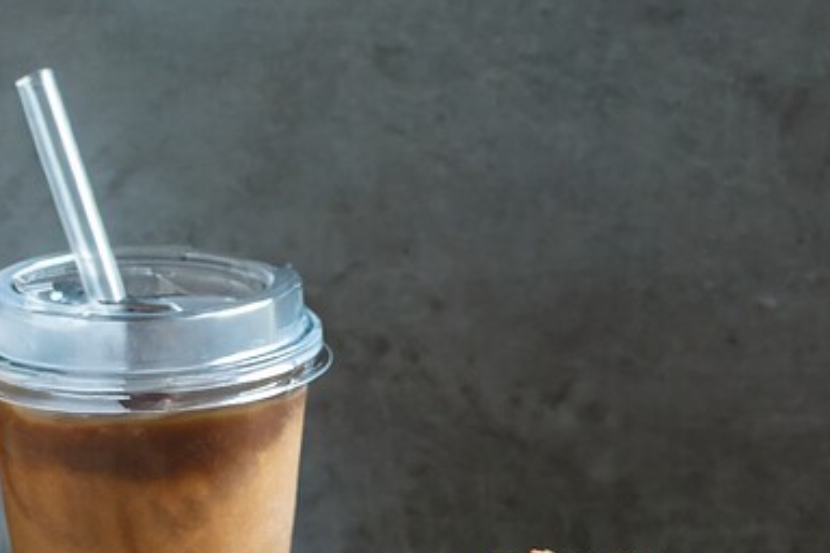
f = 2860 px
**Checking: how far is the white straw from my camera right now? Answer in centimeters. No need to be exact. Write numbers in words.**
Sixty-three centimetres

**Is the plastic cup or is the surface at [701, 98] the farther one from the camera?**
The surface at [701, 98]

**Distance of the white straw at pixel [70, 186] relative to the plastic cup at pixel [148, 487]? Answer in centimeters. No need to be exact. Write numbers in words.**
Seven centimetres

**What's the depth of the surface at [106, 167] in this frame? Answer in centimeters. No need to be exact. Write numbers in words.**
Seventy-five centimetres

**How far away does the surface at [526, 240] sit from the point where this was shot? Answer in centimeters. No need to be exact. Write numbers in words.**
Seventy-six centimetres

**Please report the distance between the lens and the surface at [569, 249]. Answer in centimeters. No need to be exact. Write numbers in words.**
Seventy-six centimetres

